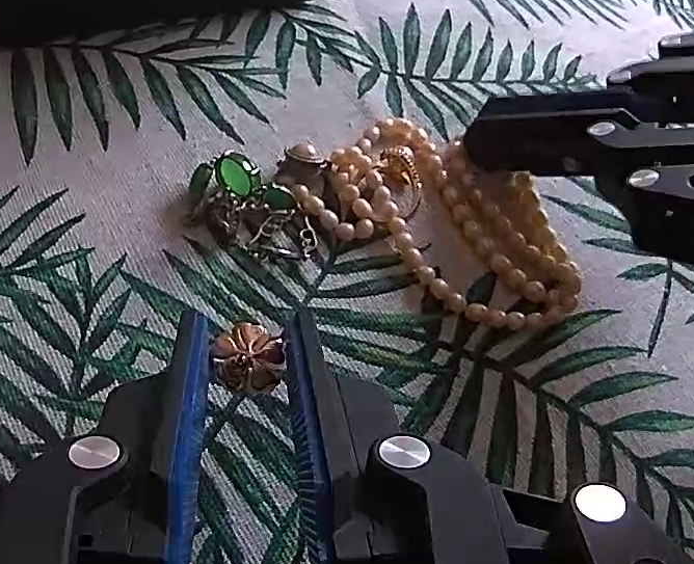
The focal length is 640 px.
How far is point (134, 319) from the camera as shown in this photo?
14.6cm

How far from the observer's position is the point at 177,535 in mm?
73

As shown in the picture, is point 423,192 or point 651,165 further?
point 423,192

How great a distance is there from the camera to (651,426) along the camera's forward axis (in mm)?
158

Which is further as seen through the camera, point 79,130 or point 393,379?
point 79,130

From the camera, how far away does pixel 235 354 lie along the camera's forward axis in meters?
0.124

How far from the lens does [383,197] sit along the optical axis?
17.4 cm

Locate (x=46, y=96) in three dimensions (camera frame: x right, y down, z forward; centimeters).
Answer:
(-9.4, -5.7, 17.8)

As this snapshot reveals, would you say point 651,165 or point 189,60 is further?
point 189,60

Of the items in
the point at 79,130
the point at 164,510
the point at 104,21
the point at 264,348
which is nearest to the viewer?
the point at 164,510

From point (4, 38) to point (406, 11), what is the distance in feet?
0.514

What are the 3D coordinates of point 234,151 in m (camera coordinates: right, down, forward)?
(-0.033, -0.038, 0.182)

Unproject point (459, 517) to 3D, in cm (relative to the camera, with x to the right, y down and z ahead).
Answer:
(1.4, 2.9, 7.4)

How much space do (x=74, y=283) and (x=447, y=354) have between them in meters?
0.094

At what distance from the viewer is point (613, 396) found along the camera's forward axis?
161 millimetres

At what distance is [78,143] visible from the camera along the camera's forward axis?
171 mm

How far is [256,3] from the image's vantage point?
0.726 ft

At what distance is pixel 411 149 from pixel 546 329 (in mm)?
69

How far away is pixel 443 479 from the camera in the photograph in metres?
0.079

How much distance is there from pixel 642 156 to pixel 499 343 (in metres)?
0.059

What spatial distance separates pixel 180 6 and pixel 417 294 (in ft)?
0.436

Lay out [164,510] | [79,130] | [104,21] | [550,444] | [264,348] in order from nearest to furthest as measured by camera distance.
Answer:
[164,510] → [264,348] → [550,444] → [79,130] → [104,21]

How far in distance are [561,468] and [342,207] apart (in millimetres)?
91
